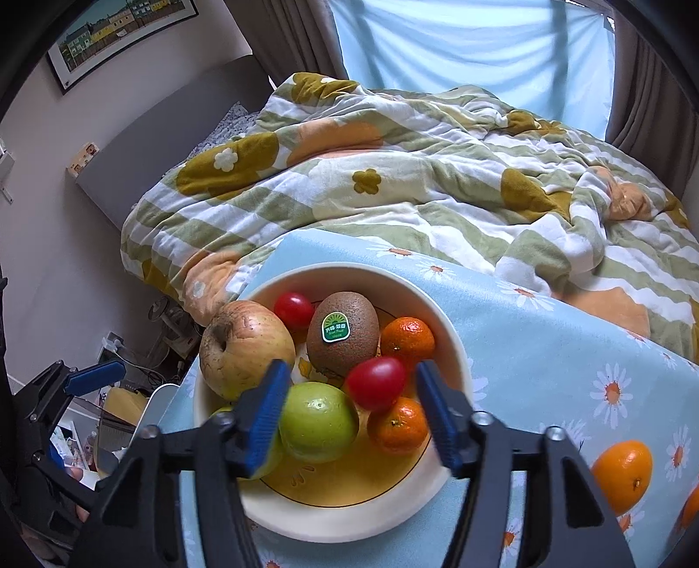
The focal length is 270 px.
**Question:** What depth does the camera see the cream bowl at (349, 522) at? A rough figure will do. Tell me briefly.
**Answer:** Depth: 118 mm.

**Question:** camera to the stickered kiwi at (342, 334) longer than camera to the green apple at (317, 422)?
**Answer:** yes

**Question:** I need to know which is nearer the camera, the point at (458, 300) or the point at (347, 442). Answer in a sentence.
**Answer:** The point at (347, 442) is closer.

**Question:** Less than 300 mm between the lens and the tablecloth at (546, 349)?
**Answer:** yes

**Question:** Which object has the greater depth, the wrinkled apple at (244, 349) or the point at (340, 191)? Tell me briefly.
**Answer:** Farther: the point at (340, 191)

